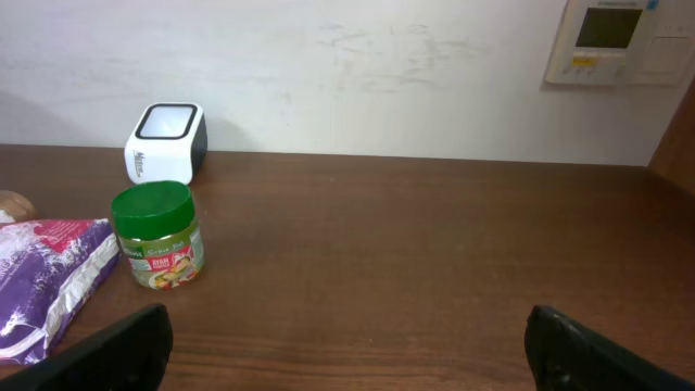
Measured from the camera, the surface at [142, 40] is 539 mm away.
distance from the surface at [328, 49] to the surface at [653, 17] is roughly 485 mm
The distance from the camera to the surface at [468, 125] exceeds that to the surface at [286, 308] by 291 mm.
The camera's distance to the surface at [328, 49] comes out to 546 mm.
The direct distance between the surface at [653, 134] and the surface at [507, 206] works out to 357 mm.
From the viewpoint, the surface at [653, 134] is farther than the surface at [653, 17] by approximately 98 mm.
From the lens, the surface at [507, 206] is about 500 mm away.
